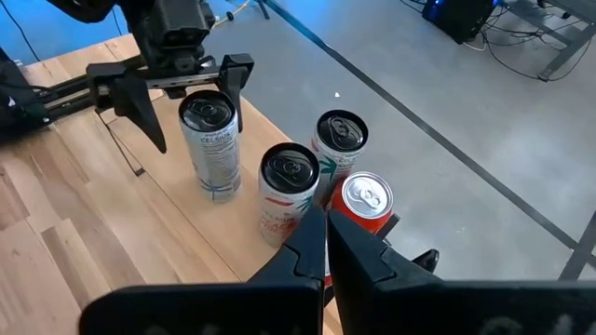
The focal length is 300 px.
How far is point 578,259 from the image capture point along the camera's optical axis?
1551 mm

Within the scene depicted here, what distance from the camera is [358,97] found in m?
1.99

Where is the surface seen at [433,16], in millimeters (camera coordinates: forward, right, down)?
(2555, 1102, -1288)

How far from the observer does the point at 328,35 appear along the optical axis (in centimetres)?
229.9

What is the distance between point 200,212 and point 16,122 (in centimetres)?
46.1

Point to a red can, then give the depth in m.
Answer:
(362, 209), 0.299 m

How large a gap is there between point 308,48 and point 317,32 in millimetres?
224

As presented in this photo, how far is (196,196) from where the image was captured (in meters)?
0.41

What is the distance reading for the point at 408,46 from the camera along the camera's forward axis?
7.773 ft

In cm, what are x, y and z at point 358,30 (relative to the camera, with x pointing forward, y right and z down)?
(239.4, 42.9, -109.1)

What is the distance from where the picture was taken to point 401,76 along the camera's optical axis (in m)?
2.16

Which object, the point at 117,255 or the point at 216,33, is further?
the point at 216,33

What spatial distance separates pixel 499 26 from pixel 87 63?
124.13 inches

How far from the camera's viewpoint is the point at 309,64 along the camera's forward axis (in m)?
2.10

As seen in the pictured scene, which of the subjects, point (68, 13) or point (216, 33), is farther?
point (216, 33)

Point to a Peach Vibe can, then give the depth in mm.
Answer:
(290, 190), 266 mm

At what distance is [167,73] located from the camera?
336mm

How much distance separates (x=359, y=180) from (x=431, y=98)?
6.568 feet

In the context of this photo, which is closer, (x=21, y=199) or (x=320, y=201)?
(x=320, y=201)
